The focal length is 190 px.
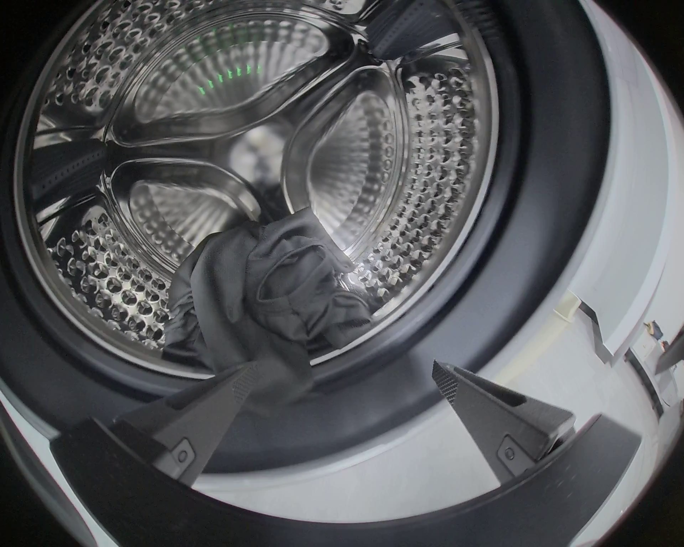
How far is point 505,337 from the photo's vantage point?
0.08 meters

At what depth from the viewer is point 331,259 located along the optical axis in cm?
16.2

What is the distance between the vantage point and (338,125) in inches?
9.09

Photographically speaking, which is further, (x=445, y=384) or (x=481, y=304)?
(x=481, y=304)

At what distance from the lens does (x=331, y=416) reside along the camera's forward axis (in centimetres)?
10.6

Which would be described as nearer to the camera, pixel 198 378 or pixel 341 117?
pixel 198 378

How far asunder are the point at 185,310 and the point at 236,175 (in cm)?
18.3

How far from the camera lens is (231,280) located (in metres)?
0.13

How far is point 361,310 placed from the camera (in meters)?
0.15

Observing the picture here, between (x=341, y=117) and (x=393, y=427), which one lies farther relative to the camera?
(x=341, y=117)

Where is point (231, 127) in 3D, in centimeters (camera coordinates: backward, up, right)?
(-17.5, 18.5, -13.8)

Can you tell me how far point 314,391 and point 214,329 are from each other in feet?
0.27

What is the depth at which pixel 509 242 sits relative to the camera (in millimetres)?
91

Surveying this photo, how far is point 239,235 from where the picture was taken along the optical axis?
0.542 feet

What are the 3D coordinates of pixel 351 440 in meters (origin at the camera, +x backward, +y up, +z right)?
(-0.093, -0.107, 0.007)

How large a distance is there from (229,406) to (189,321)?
9.0 centimetres

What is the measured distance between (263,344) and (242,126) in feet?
0.83

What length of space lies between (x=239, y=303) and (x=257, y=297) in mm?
17

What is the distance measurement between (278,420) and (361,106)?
0.38 metres

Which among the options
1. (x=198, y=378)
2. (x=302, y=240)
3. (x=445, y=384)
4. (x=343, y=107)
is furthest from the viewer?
(x=343, y=107)

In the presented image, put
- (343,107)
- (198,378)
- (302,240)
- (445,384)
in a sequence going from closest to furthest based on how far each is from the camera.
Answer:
(445,384)
(198,378)
(302,240)
(343,107)

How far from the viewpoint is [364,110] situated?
0.750 ft

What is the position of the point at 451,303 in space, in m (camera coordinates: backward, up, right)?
(-0.122, -0.022, 0.081)
